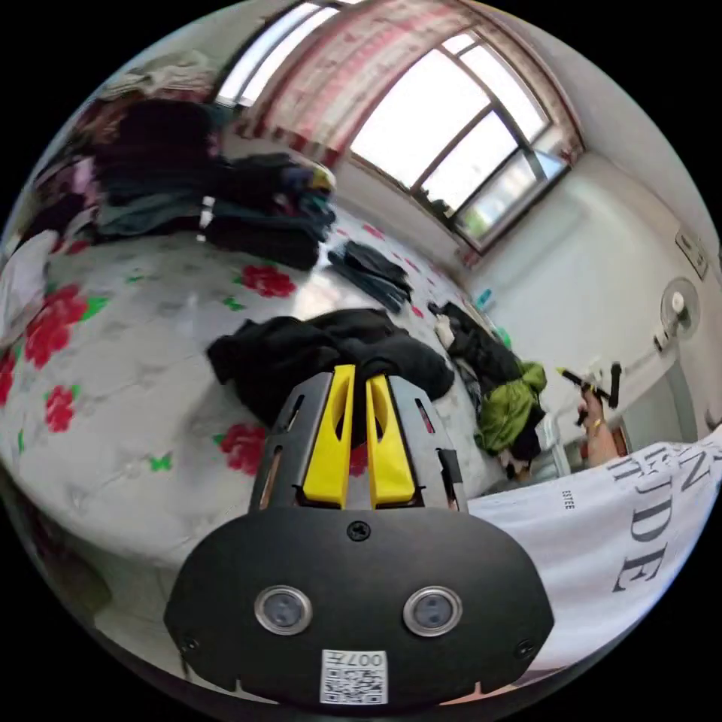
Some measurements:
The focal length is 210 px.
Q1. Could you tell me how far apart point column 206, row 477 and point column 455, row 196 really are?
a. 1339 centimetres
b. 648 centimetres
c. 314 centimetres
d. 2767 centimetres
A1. c

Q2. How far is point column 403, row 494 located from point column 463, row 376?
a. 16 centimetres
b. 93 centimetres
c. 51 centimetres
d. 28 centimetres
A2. b

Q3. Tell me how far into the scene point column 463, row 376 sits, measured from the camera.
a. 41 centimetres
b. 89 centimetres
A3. b

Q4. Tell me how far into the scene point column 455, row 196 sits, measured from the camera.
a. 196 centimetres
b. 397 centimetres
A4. a

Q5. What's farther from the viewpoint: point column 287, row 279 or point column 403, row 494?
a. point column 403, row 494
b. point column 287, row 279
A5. b

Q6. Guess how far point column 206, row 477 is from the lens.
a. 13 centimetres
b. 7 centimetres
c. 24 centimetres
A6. c

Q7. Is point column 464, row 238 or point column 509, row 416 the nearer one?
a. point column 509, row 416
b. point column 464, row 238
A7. a

